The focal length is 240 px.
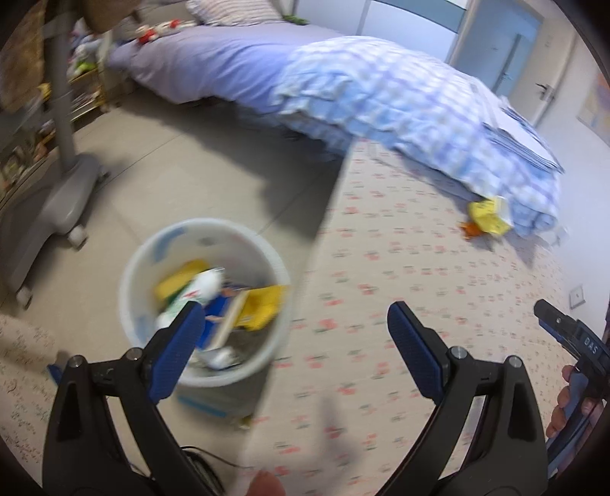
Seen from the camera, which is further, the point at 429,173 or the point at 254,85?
the point at 254,85

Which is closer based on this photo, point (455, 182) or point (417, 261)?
point (417, 261)

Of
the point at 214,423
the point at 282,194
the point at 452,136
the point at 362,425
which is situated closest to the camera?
the point at 362,425

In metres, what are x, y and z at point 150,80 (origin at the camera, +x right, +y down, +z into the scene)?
(-0.662, -0.728, 0.726)

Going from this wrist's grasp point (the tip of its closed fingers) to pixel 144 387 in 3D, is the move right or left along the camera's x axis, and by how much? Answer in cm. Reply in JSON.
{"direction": "left", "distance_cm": 4.6}

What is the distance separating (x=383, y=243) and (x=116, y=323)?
0.60 metres

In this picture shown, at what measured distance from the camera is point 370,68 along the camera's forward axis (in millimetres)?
355

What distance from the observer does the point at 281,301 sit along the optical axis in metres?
0.23

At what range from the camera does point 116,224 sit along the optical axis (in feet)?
1.84

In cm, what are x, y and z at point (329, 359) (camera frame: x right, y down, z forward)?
(3.2, 11.3, 20.1)

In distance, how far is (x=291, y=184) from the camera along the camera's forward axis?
75.5 cm

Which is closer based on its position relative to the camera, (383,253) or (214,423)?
(383,253)

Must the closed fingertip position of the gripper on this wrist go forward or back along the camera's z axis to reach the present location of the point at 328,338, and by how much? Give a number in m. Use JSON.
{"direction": "forward", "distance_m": 0.081}

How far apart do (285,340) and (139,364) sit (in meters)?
0.17

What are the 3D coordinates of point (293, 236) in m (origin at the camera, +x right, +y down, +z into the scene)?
(-0.006, -0.011, 0.646)

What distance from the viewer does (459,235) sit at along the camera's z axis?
0.33m

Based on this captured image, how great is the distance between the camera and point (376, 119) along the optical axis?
0.39 meters

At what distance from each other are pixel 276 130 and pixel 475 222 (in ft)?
2.55

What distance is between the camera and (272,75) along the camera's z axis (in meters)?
0.51

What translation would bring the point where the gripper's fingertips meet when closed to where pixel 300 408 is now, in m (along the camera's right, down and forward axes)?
(0.005, 0.115, 0.040)

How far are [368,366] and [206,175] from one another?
72.2 centimetres

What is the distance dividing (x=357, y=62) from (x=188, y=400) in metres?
0.69

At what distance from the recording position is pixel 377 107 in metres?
0.38

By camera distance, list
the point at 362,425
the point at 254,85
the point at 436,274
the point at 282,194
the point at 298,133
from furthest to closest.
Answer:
the point at 298,133 → the point at 282,194 → the point at 254,85 → the point at 436,274 → the point at 362,425

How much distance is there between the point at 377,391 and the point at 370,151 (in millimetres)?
376

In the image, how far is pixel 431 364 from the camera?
0.211 ft

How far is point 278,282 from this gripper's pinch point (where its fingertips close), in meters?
0.12
